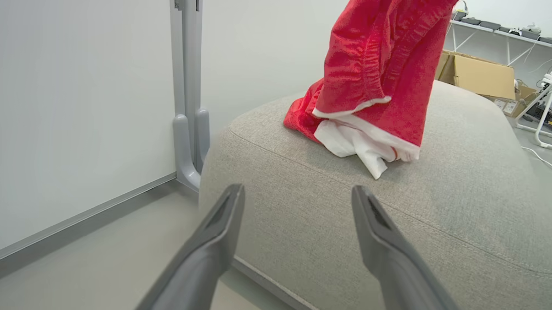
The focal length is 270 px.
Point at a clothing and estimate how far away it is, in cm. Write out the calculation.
Pixel: (377, 72)
Edge pixels: (330, 35), (431, 89)
Span in the image = √((431 − 330)² + (89 − 35)²) = 115 px
Actual span ≈ 12.9 cm
Distance = focal length × actual span / span in the image = 270 × 12.9 / 115 = 30.3 cm
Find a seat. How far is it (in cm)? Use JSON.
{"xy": [304, 224], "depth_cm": 37.3}
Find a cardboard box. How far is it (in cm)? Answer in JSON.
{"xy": [477, 74], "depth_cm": 153.0}
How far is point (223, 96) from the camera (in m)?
0.756
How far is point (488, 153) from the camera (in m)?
0.457
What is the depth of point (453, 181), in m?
0.361
